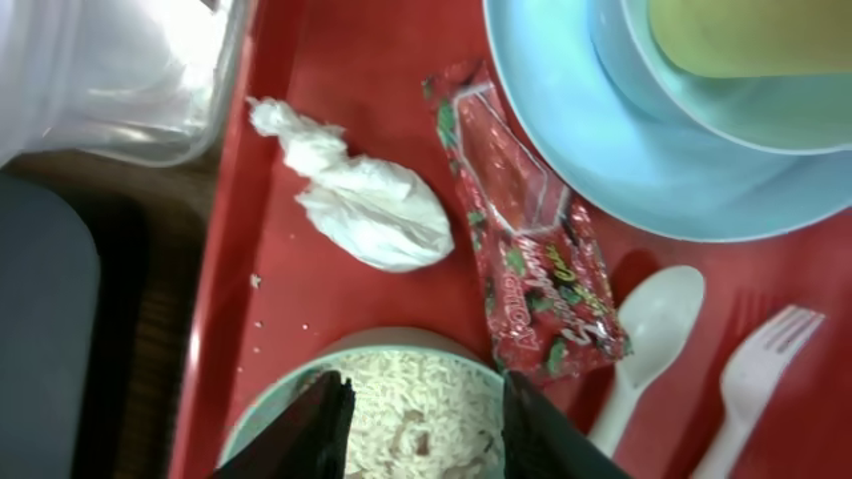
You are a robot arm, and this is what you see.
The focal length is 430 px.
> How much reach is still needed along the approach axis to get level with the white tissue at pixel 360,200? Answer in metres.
Looks like 0.073 m.
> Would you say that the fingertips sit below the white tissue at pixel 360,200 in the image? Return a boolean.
True.
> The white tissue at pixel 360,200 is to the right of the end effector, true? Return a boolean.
false
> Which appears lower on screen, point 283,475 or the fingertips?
In the image, point 283,475 appears lower than the fingertips.
